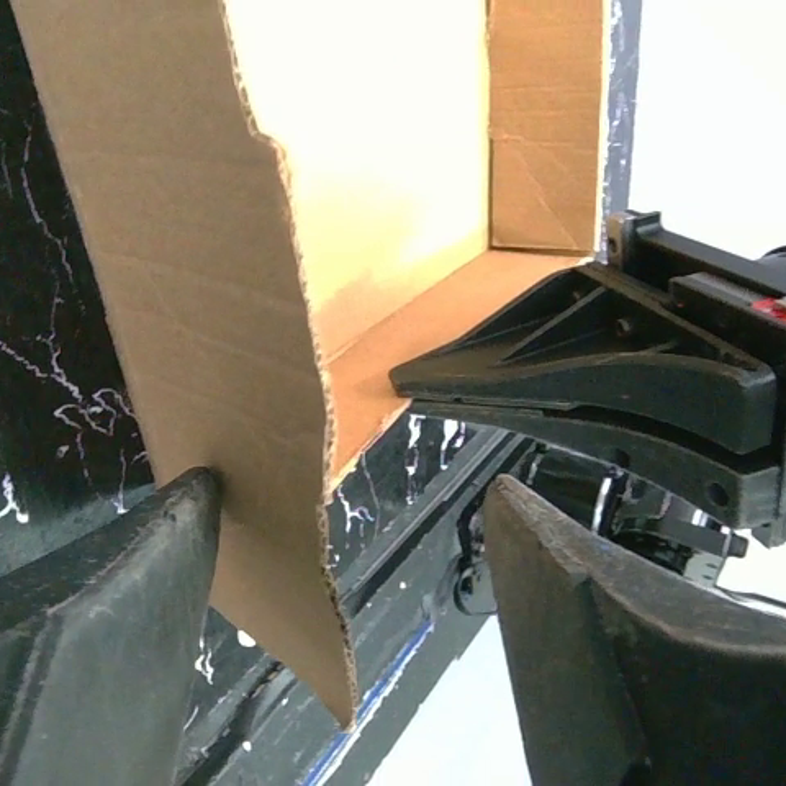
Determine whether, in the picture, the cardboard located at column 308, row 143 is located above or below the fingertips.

above

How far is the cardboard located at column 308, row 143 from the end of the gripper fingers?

16 centimeters

